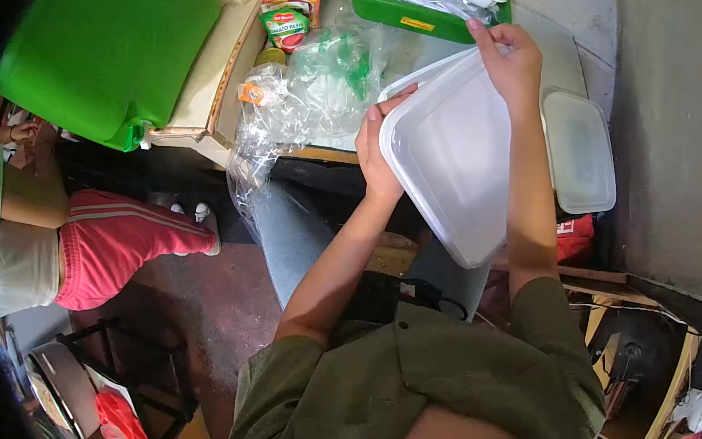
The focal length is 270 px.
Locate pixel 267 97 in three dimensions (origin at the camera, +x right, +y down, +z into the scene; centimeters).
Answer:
(-16.4, -22.5, 46.1)

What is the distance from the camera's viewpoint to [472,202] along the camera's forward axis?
41.8 cm

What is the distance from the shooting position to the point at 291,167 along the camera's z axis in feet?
1.900

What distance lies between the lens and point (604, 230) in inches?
43.01

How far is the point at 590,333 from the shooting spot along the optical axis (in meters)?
0.717

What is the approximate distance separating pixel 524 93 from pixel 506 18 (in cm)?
38.1

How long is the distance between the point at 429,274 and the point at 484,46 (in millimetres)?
507

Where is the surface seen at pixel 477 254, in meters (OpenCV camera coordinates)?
(0.231, 0.066, 0.463)

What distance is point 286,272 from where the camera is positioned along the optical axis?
1.808 ft

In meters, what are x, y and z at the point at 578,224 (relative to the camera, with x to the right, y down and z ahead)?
(1.241, 0.044, 1.112)

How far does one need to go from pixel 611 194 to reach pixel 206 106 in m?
0.955

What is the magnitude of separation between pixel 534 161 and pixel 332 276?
0.989ft

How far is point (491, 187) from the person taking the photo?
42.0 centimetres

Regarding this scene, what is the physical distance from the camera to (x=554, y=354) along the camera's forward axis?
193 mm

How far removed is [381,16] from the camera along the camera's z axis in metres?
0.473

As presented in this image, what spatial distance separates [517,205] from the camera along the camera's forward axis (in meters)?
0.303
